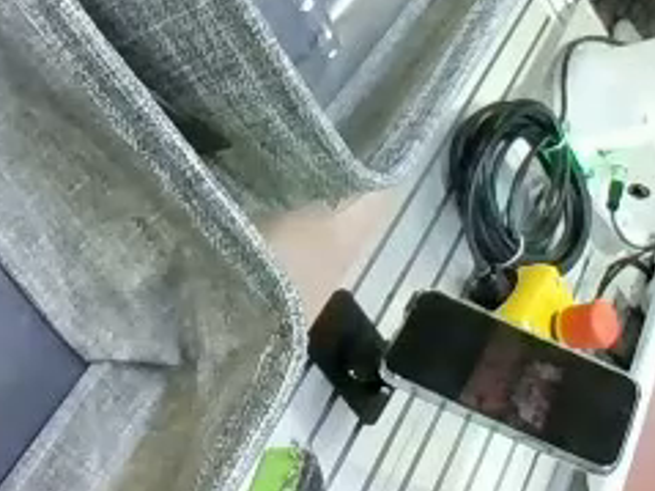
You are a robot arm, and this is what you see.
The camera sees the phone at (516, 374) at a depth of 62 centimetres.
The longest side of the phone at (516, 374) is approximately 16 centimetres.
